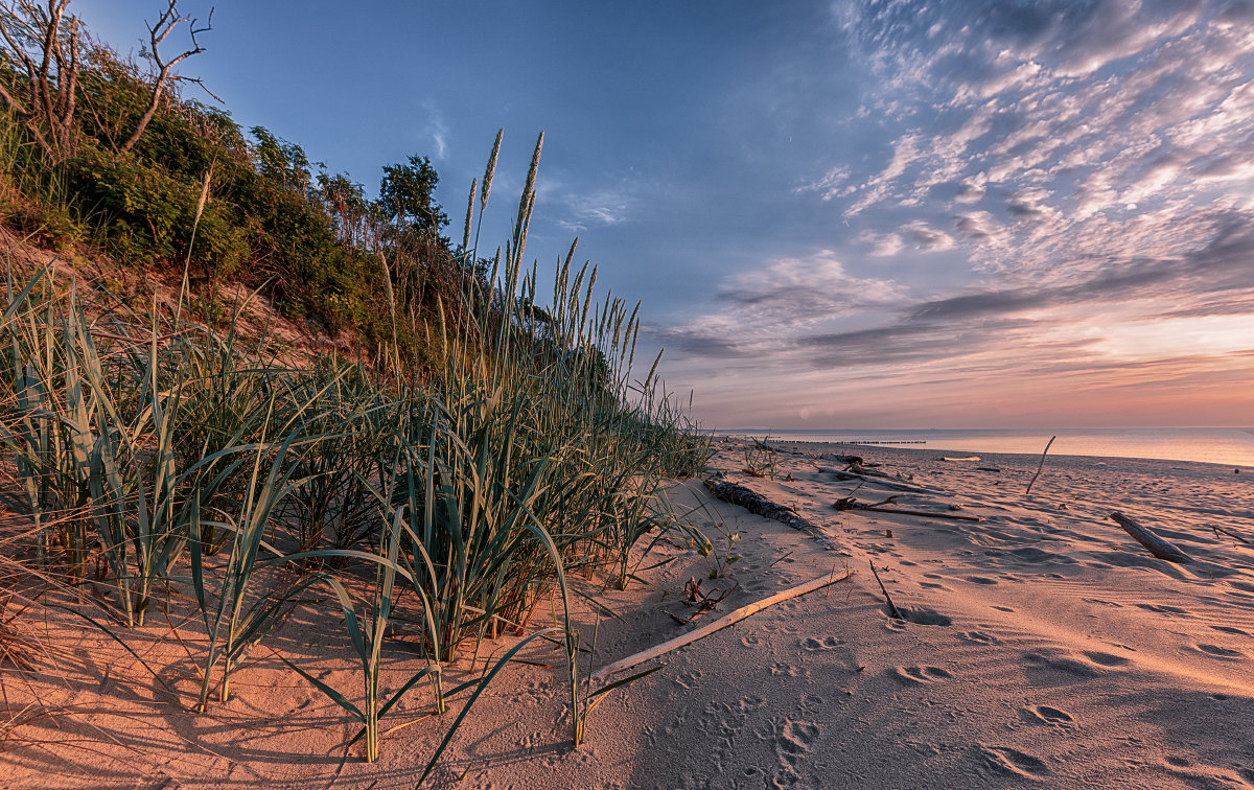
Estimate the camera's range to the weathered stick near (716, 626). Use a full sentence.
Seen from the camera, the weathered stick near (716, 626) lies at a depth of 1.978 metres.
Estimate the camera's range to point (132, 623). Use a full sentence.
Seen from the camera, point (132, 623) lies at a depth of 1.444 metres.
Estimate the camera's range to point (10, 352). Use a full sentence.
Seen from the camera, point (10, 352) lies at a depth of 1.817 metres.
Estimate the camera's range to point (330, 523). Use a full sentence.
Seen from the camera, point (330, 523) lies at a depth of 2.002 metres.
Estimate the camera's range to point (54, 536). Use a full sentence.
Seen from the camera, point (54, 536) lies at a depth of 1.481 metres.
